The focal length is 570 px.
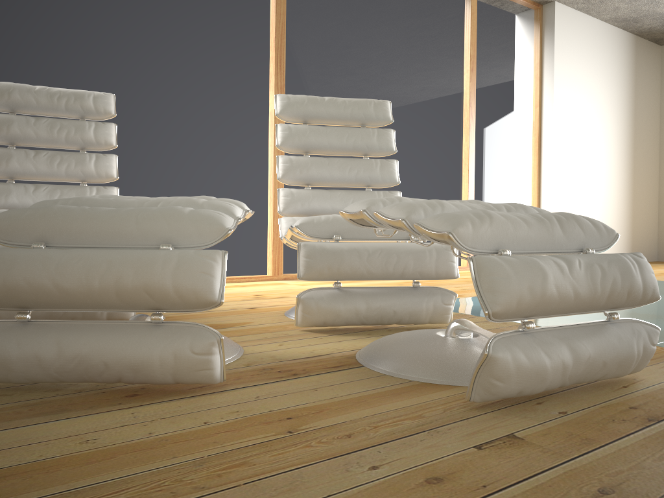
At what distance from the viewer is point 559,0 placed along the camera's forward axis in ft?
17.3

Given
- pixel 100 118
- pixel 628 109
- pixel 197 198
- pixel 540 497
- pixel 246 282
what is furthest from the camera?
pixel 628 109

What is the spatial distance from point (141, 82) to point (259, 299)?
1423 mm

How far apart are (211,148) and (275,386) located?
7.89 ft

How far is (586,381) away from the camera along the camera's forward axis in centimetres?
124

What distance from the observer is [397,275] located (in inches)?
76.1

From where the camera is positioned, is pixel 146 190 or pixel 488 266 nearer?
pixel 488 266

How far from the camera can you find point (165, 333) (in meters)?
1.20

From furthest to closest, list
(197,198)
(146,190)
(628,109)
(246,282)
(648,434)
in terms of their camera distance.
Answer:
(628,109), (246,282), (146,190), (197,198), (648,434)

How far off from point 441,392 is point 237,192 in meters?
2.53

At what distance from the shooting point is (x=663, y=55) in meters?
6.52

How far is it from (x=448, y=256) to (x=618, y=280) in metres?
0.74

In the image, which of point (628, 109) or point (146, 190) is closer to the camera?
point (146, 190)

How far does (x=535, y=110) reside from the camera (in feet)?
17.6

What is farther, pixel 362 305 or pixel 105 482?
pixel 362 305

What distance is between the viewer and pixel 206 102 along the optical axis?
3.42 m

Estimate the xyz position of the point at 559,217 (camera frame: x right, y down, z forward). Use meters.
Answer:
(0.54, -0.03, 1.37)

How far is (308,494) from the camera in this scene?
76 cm

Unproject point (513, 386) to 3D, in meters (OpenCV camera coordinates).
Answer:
(0.35, 0.30, 1.11)

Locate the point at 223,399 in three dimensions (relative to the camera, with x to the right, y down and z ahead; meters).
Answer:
(-0.22, 0.34, 1.17)

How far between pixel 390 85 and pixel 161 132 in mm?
1824

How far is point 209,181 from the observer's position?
11.3 ft

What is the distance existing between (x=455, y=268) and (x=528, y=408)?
872 mm
